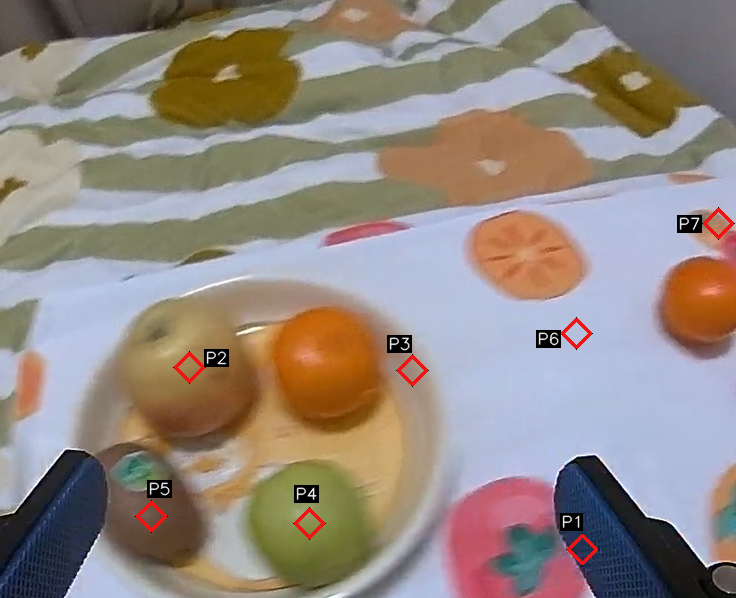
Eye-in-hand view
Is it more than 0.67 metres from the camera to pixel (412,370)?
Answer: no
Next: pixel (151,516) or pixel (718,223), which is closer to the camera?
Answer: pixel (151,516)
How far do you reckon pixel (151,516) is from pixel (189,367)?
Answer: 0.072 metres
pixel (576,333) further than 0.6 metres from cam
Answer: no
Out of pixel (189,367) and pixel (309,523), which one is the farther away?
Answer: pixel (189,367)
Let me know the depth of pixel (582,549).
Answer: 0.097 metres
